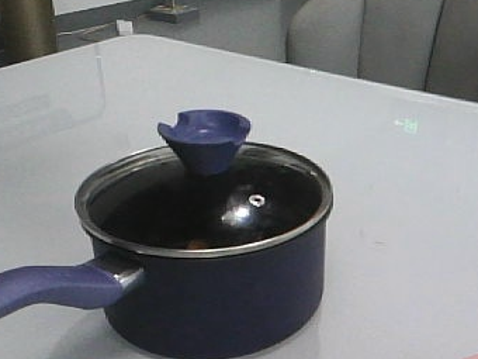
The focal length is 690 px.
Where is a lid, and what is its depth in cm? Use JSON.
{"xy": [243, 213], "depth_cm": 45.2}
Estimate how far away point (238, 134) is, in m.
0.457
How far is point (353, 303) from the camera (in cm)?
52.0
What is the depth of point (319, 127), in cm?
83.6
